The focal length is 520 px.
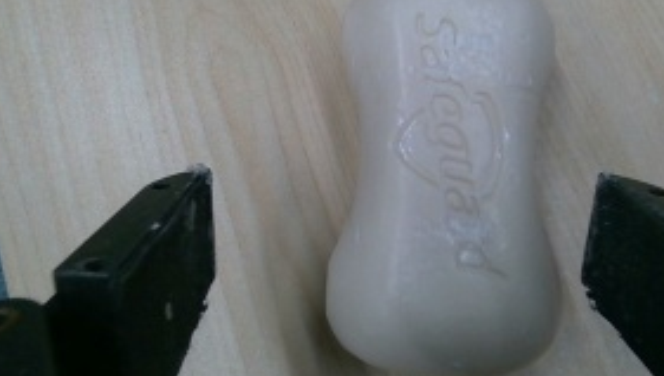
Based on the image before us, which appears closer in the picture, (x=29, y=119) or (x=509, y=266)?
(x=509, y=266)

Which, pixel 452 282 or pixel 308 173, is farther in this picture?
pixel 308 173

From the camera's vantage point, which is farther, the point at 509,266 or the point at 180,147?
the point at 180,147

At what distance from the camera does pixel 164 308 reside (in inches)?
3.02

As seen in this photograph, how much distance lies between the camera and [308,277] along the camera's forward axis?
0.137 metres

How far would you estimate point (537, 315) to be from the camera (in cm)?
10.7

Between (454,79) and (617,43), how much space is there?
65mm

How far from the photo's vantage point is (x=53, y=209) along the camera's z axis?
0.465 ft

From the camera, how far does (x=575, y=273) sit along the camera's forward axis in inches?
5.28

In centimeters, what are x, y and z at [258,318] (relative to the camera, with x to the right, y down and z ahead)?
(-1.9, 3.3, 13.5)

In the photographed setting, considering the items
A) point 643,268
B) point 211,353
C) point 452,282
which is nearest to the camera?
point 643,268

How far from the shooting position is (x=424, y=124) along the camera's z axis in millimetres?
111

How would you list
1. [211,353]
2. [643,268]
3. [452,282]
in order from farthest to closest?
[211,353]
[452,282]
[643,268]

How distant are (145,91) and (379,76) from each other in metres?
0.070

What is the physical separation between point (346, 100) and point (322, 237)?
0.127 ft

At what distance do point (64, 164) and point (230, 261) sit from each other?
54 mm

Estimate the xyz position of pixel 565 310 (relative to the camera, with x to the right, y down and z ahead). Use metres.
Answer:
(0.061, 0.032, 0.133)

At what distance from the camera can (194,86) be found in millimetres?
145

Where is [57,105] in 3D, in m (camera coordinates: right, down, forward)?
(-0.077, -0.023, 0.146)

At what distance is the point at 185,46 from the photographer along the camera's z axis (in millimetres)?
147

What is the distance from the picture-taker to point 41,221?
0.463 ft

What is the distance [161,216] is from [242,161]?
0.066 metres

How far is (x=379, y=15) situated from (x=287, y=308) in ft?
0.253
